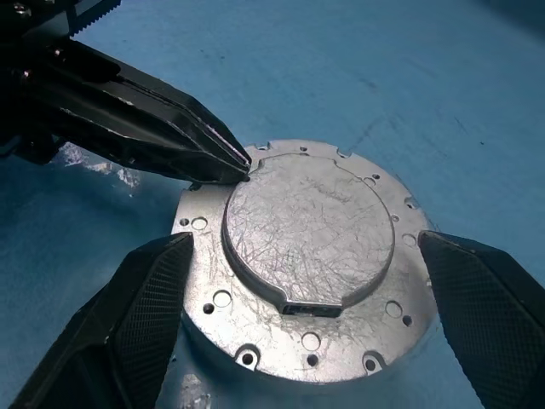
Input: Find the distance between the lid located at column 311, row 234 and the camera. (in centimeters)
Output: 10.3 cm
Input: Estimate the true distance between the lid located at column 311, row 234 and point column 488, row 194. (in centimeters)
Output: 15.3 cm
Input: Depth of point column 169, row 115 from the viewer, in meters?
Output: 0.106 m
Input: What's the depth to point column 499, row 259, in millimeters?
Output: 73 mm
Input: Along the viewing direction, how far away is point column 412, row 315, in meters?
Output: 0.097 m
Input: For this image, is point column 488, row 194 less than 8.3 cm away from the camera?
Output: no
